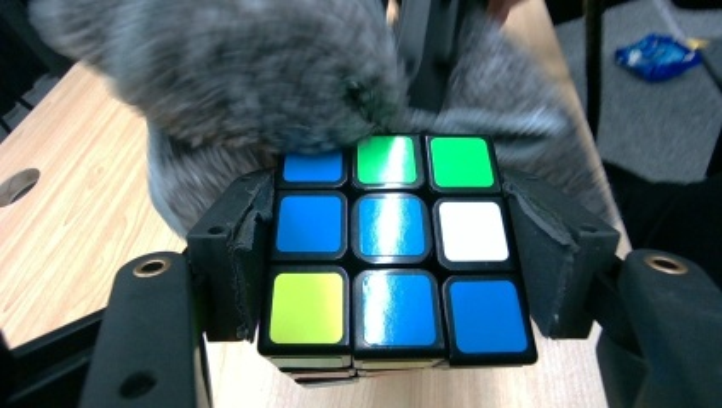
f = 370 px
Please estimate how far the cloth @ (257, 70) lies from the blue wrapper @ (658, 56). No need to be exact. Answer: The distance is about 150 centimetres.
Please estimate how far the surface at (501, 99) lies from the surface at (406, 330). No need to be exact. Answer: The distance is about 7 centimetres.
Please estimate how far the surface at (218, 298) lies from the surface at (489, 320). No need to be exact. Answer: The distance is about 5 centimetres.
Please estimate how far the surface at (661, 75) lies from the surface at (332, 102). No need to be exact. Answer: The distance is about 145 centimetres.
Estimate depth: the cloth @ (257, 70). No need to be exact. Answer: Roughly 10 centimetres from the viewpoint.
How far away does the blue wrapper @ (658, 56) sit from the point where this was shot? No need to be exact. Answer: 115 centimetres from the camera.
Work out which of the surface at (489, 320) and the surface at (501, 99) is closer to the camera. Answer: Closer: the surface at (489, 320)
